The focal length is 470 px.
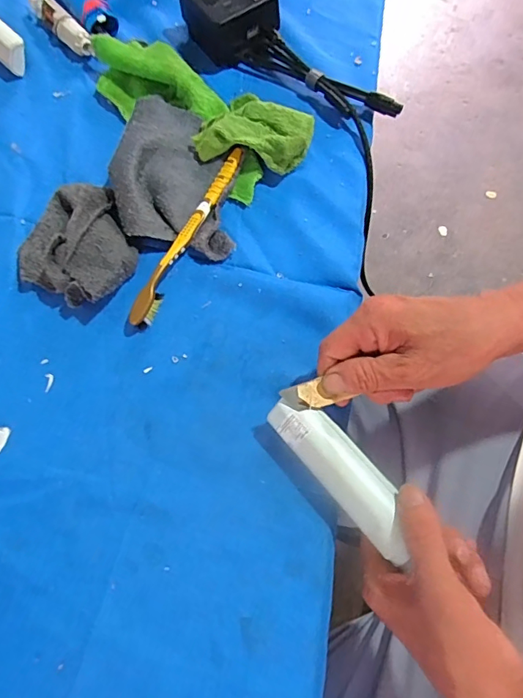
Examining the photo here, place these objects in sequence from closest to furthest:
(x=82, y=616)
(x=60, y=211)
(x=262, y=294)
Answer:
(x=82, y=616) < (x=262, y=294) < (x=60, y=211)

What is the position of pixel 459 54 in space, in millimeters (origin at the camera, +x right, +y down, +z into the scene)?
(547, -812, 1274)

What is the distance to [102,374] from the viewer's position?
0.376 metres

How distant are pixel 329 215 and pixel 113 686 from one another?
1.237ft

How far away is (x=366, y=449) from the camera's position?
0.436 meters

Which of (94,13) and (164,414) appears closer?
(164,414)

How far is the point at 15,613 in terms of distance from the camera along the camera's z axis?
320 mm

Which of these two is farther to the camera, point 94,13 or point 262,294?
point 94,13

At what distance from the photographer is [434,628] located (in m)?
0.256

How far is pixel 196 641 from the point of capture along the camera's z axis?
30.9 cm

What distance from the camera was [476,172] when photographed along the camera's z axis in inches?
44.84

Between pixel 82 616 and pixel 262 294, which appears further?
pixel 262 294

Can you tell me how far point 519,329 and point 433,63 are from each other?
4.221 ft

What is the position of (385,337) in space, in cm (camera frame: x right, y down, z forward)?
(7.9, -0.7, 29.8)

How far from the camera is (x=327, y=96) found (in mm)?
442

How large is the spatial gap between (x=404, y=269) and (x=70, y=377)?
865 mm

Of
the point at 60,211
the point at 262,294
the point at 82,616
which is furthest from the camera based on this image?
the point at 60,211

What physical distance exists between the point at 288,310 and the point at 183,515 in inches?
6.81

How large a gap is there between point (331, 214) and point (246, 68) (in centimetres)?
19.3

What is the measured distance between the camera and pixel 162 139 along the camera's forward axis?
16.36 inches

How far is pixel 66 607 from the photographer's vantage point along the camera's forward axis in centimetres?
32.1

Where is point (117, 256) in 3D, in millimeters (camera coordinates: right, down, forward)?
(-117, -75, 383)

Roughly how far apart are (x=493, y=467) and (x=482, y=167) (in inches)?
38.78
